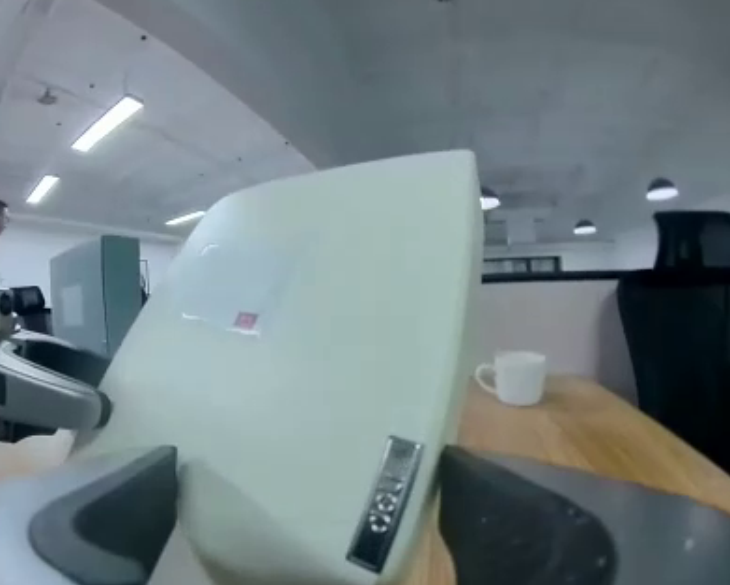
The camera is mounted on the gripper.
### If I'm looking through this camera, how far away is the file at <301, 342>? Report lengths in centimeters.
9 cm

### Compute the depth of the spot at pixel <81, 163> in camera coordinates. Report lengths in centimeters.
286 cm

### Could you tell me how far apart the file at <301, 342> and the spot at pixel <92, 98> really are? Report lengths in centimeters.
438 cm

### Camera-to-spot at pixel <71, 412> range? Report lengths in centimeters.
9 cm

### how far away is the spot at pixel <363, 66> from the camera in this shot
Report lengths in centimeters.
263 cm

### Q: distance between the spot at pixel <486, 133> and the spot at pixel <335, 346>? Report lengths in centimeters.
482 cm

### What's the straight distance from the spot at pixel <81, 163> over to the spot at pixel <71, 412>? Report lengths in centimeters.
556 cm

